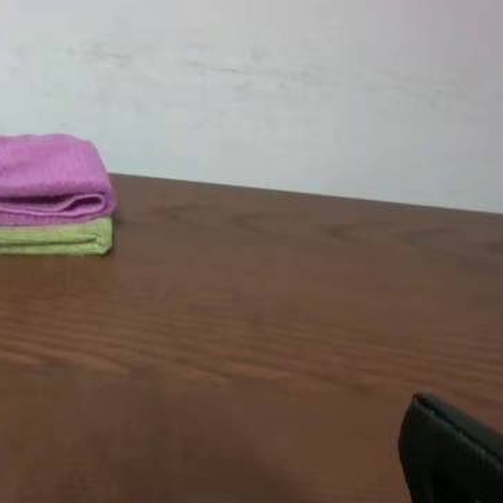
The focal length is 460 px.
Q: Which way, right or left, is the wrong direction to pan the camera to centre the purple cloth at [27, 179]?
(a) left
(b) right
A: b
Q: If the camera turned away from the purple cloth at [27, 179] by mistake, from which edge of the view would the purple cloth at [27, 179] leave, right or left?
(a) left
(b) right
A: a
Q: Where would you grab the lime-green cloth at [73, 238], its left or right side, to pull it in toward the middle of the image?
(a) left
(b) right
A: b
